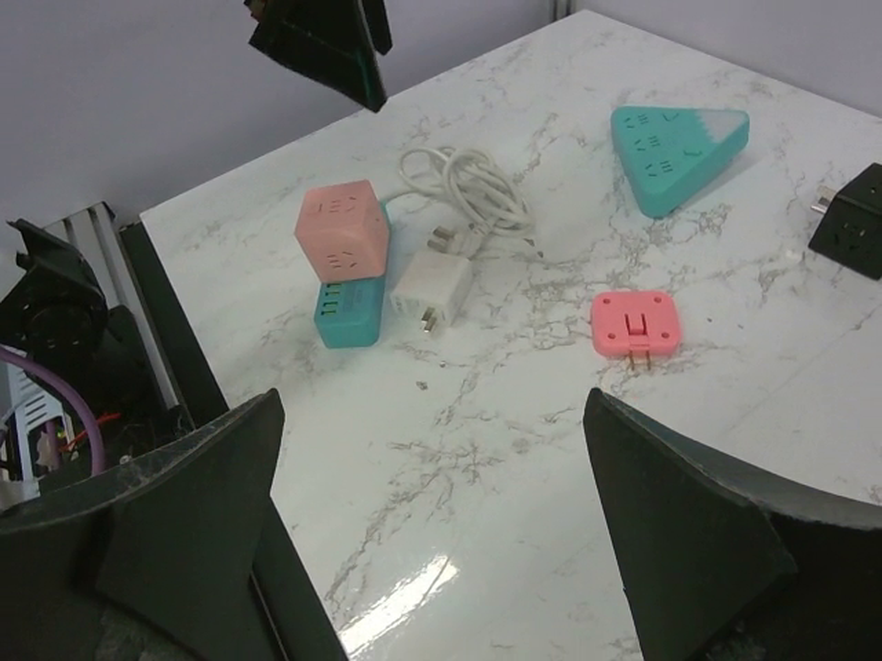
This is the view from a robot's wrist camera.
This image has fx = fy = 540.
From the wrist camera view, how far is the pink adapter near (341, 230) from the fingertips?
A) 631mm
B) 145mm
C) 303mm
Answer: C
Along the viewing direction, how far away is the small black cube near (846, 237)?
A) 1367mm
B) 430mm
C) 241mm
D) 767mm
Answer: B
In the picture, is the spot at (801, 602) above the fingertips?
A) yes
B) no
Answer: B
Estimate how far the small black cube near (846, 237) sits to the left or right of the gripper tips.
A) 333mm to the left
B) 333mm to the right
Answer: B
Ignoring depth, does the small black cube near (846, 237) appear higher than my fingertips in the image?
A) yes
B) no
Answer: A
